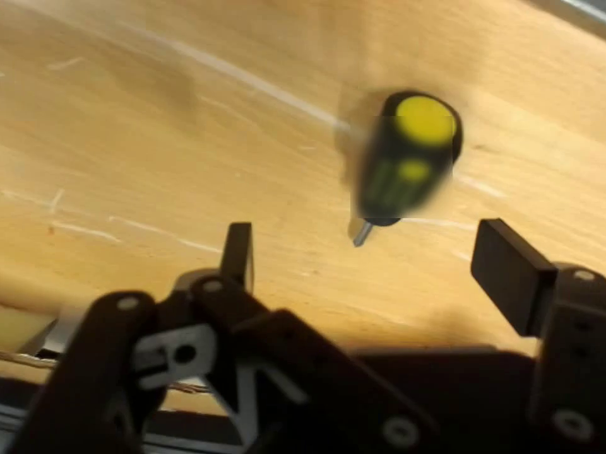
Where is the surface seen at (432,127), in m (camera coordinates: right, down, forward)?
(0.049, -0.038, 0.175)

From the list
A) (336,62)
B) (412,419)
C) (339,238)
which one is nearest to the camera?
(412,419)

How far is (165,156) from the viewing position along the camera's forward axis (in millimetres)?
221

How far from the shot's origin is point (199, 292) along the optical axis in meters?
0.109

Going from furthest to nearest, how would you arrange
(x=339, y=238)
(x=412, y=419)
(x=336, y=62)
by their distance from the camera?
(x=339, y=238)
(x=336, y=62)
(x=412, y=419)

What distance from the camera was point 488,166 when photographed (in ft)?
0.652

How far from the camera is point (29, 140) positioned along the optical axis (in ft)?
0.746

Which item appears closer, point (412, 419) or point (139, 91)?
point (412, 419)

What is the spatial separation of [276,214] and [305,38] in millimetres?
97

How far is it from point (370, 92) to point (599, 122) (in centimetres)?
8.7

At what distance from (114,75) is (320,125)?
0.287ft

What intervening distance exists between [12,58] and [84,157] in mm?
53

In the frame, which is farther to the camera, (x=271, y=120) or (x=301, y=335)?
(x=271, y=120)

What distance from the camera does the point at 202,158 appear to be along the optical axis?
218 mm

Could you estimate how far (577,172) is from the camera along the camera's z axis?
19.4cm

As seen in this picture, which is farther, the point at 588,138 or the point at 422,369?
the point at 588,138

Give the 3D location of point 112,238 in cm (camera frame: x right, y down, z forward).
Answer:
(-11.5, 0.7, 28.0)

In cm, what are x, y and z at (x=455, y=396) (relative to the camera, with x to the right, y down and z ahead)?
(2.7, 3.0, 8.2)

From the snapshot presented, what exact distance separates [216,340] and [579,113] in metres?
0.157

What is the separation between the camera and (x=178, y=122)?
20.4cm

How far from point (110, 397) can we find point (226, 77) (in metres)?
0.137

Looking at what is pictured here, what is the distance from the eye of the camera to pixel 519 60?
6.42 inches

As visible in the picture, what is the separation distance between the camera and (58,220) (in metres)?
0.274
